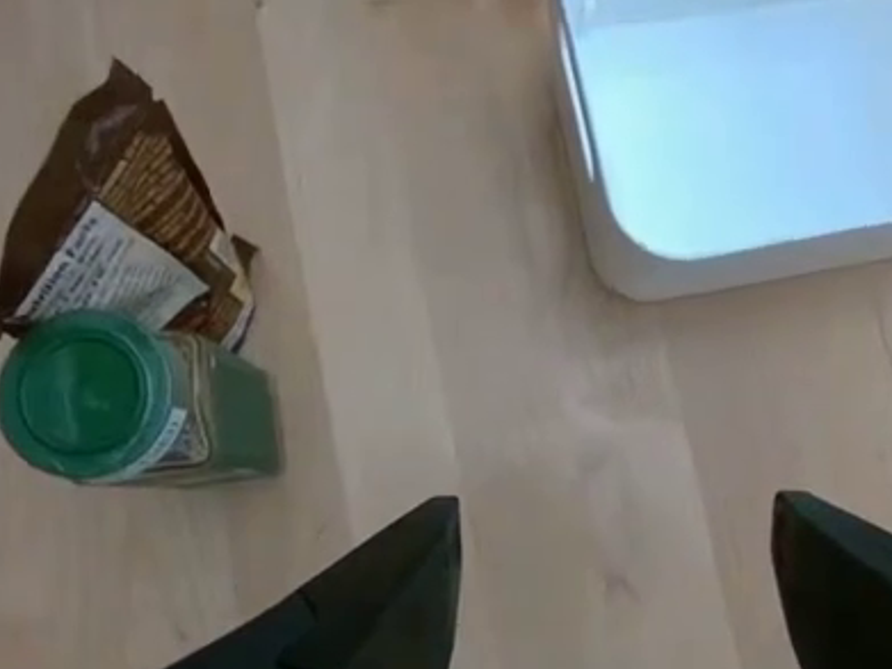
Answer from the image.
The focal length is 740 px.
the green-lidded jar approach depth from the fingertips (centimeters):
8.0
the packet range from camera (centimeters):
21.4
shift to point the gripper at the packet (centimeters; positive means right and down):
(-13.4, -2.2)
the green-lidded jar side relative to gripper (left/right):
left
